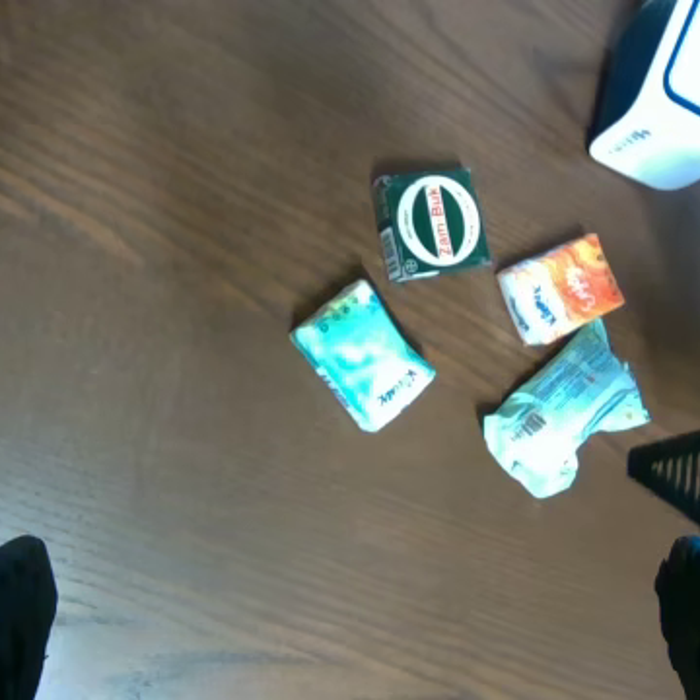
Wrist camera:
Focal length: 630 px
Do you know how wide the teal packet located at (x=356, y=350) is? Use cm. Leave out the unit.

5.0

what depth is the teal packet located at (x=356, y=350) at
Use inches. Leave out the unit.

14.2

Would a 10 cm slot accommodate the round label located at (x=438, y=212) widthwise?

yes

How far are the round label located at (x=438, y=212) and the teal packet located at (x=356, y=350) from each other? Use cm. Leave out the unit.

10.5

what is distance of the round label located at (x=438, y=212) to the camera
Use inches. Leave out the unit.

15.4

